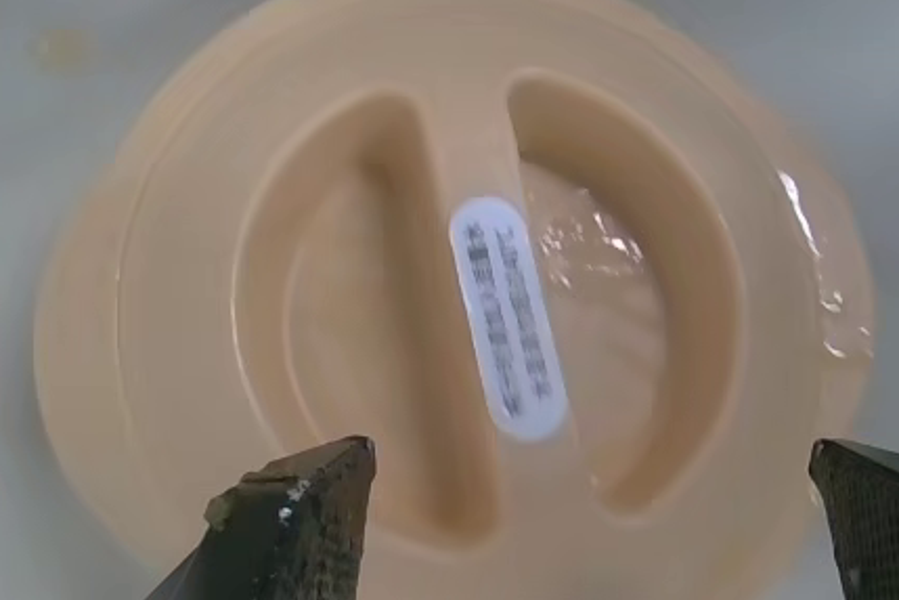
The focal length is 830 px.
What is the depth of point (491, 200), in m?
0.13
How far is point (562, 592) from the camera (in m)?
0.13
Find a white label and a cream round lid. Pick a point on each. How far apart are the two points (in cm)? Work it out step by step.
White label: pixel (491, 246), depth ≈ 13.2 cm
Cream round lid: pixel (449, 210), depth ≈ 13.3 cm
Difference in the image plane ≈ 0.9 cm
Depth difference = 13.3 − 13.2 = 0.1 cm
Total distance = √(difference in the image plane² + depth difference²) = √(0.9² + 0.1²) = 0.9 cm
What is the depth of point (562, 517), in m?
0.13
